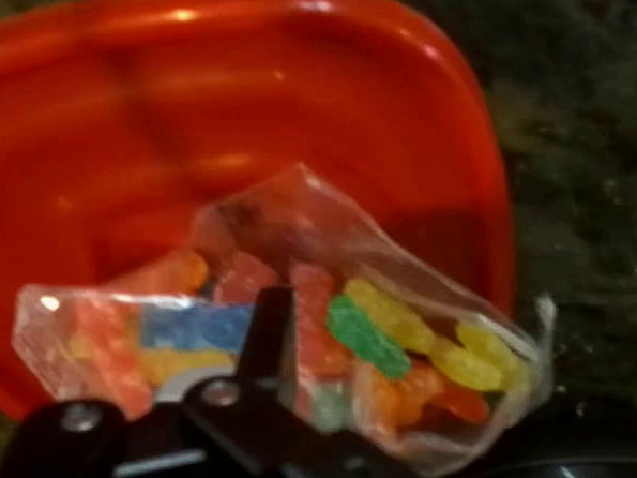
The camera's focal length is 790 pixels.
What's farther from the viewpoint: the yellow gummy at x=468, y=368 or the surface at x=182, y=436? Format: JSON
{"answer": "yellow gummy at x=468, y=368"}
So how far away from us is the red lid at x=177, y=102 in this picture in cm? Format: JSON
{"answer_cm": 17.8}
Can you tell how far the surface at x=255, y=135 is from the camera in cm? Format: JSON
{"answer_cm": 18.6}
Check: the green gummy at x=366, y=339 nearer than 8 cm to camera? Format: JSON
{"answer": false}
Looking at this photo, what's the depth of the surface at x=334, y=265 in cm? Format: JSON
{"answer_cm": 19.6}
Give me the range from the camera to the surface at x=69, y=224. I need it in cm. Format: JSON
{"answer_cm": 20.3}
